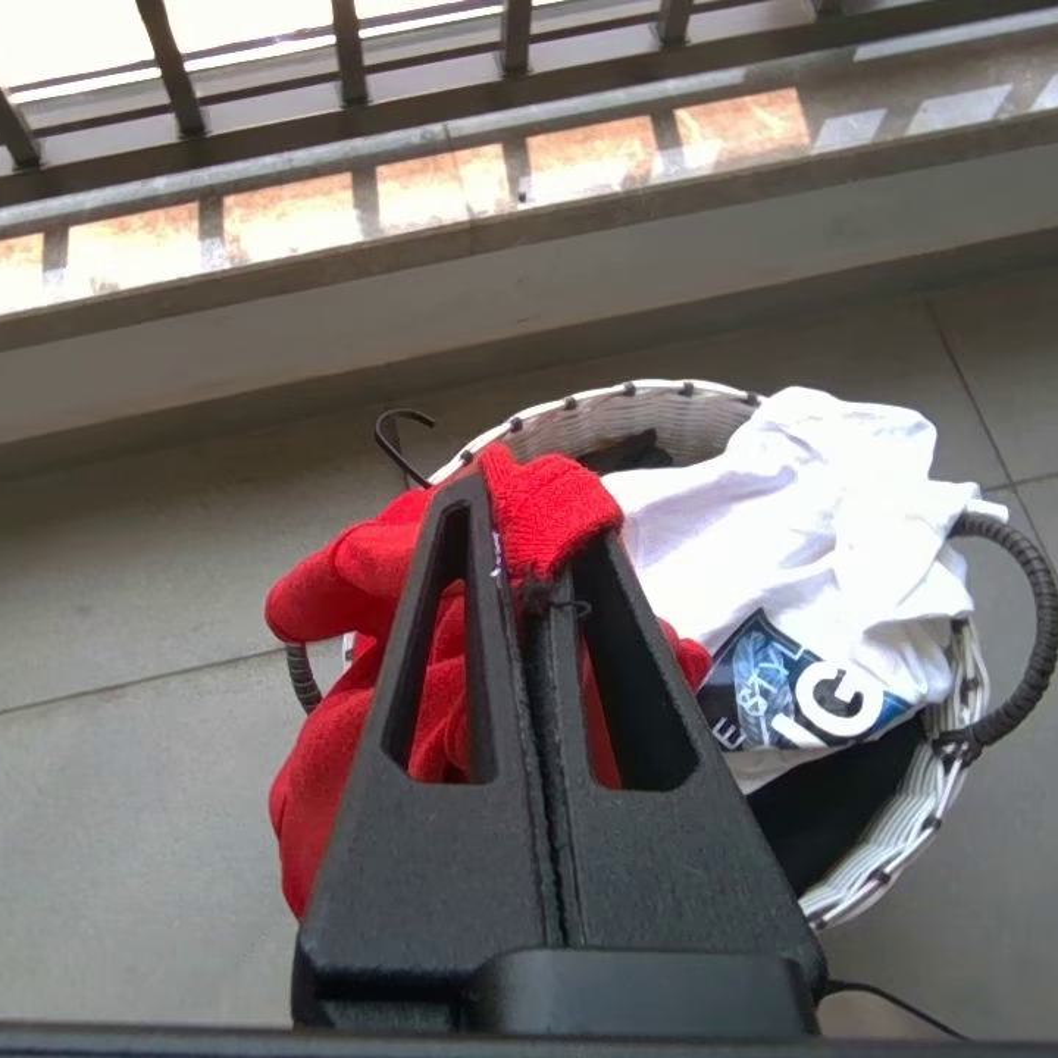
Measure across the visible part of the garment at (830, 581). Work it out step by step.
Actual size ≈ 20.9 cm
Edges: (751, 417), (899, 722)
Size in pixels = √((899 - 751)² + (722 - 417)²) = 339 px
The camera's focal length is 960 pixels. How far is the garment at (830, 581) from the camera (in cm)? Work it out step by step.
Depth = focal length · actual size / size in pixels = 960 · 20.9 / 339 = 59.2 cm
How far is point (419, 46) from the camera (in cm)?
77.1
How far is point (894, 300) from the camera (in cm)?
106.1
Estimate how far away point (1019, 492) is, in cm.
98.2
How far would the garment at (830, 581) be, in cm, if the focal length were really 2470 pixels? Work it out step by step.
Depth = focal length · actual size / size in pixels = 2470 · 20.9 / 339 = 152.3 cm
